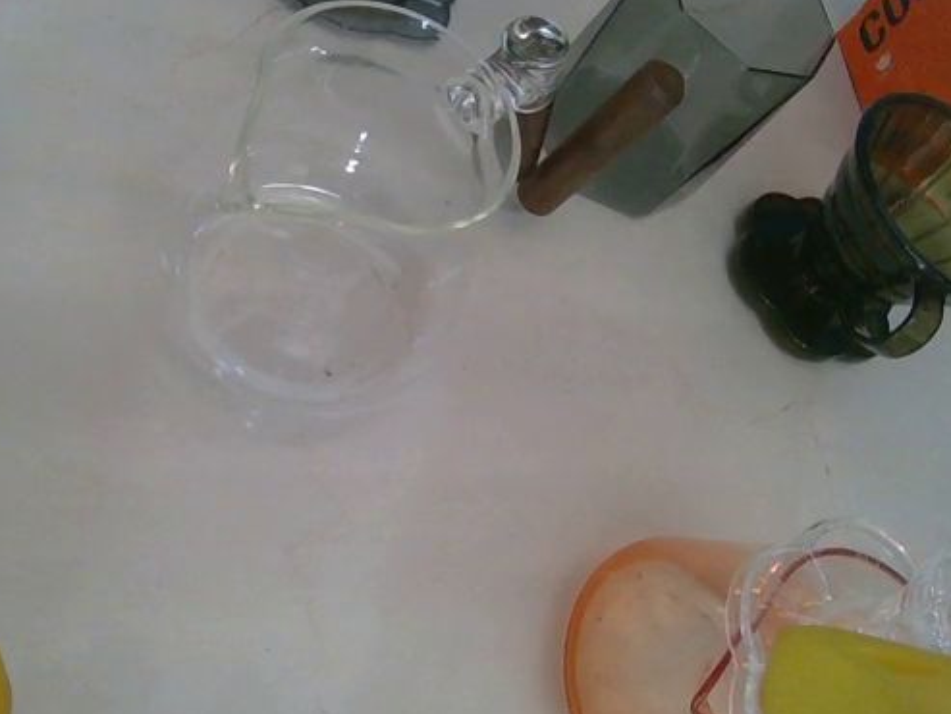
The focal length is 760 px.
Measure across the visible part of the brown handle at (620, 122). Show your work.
True size ~ 7.9 cm
Edges: (530, 211), (675, 70)
Size in pixels = sqrt((675 - 530)**2 + (211 - 70)**2) = 202 px
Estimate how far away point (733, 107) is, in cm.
30.2
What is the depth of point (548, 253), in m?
0.344
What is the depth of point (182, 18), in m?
0.325
